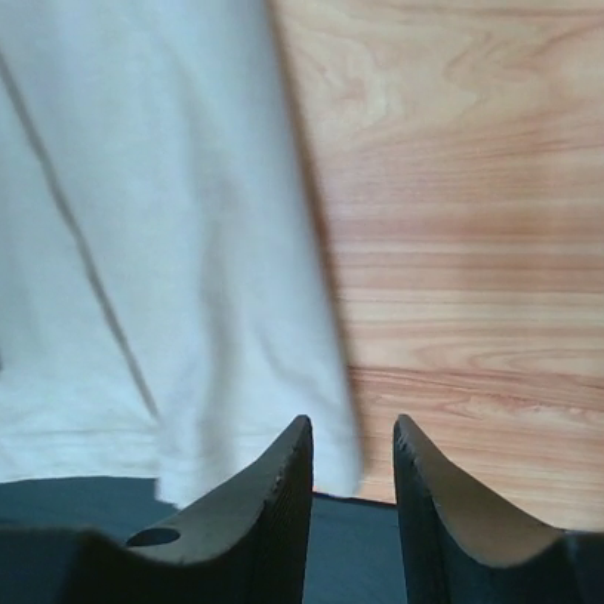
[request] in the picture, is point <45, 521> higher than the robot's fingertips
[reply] No.
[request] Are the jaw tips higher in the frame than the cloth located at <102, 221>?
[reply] No.
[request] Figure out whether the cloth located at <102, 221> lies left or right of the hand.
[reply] In the photo, the cloth located at <102, 221> is found to the left of the gripper.
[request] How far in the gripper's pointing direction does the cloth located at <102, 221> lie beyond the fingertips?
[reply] The forward distance from the fingertips along the approach axis to the cloth located at <102, 221> is 115 millimetres.
